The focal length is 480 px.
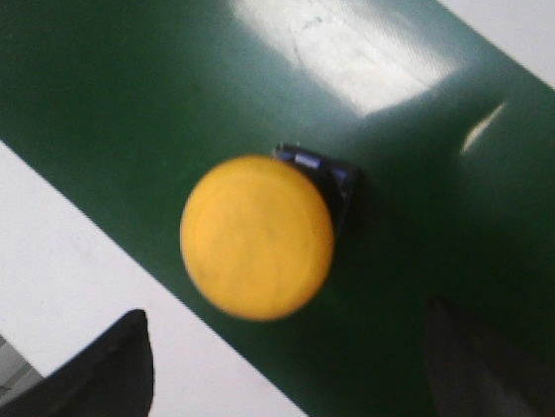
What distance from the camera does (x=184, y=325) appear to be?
0.26 metres

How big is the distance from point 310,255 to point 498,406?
44mm

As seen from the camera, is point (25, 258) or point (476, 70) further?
point (25, 258)

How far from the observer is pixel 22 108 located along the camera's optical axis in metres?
0.19

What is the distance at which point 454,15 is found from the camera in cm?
15.1

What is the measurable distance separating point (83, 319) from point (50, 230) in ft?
0.18

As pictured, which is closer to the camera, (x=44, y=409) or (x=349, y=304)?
(x=44, y=409)

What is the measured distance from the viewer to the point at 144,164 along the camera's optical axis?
0.593 ft

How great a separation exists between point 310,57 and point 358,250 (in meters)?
0.07

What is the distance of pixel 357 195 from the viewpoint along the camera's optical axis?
0.17 m

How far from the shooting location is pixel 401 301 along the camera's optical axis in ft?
0.55

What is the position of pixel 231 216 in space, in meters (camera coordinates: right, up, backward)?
(-0.010, -0.002, -0.107)

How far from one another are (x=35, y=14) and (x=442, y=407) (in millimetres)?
187

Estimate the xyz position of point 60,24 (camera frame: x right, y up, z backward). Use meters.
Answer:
(-0.079, 0.067, -0.181)

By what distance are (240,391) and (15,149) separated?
16.2cm

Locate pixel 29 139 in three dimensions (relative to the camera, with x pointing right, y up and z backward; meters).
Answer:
(-0.097, 0.027, -0.193)

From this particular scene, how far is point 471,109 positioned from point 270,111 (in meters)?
0.07

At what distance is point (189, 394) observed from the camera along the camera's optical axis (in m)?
0.27

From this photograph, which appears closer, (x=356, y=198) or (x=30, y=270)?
(x=356, y=198)

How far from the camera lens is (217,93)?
17.0 cm

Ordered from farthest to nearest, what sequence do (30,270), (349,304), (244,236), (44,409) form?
(30,270)
(349,304)
(244,236)
(44,409)

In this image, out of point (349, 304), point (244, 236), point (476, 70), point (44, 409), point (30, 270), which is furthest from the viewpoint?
point (30, 270)

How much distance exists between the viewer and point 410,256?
0.17m
